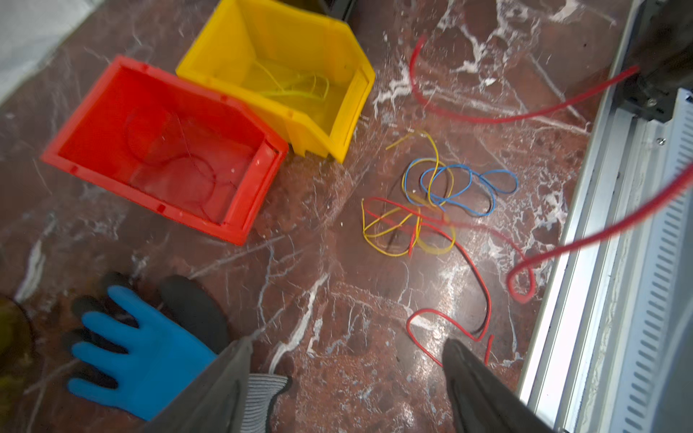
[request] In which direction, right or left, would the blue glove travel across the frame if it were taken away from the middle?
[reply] Left.
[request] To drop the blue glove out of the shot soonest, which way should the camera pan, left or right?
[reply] Right.
